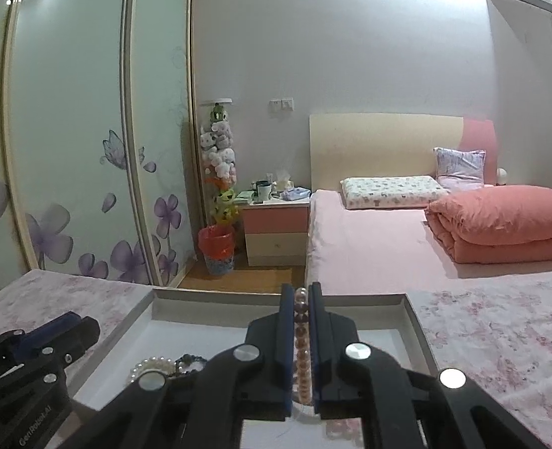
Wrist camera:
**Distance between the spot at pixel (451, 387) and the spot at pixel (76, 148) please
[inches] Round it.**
55 in

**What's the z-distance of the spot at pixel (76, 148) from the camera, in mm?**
1079 mm

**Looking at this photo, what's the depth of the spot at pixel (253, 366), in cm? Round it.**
7 cm

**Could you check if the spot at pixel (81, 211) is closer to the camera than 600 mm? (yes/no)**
no

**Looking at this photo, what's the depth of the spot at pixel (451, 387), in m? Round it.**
0.06 m

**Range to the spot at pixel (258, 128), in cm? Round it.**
220 cm

